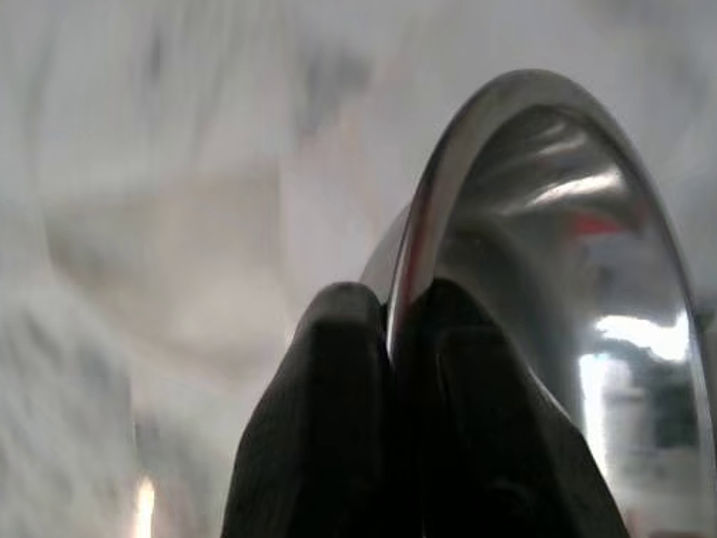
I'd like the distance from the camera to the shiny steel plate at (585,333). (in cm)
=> 19.1
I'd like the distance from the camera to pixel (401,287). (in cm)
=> 8.4
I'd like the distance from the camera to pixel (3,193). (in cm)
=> 81.9
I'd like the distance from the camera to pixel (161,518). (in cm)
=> 83.3
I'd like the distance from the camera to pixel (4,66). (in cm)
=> 80.1
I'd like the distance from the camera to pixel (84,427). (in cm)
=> 83.8
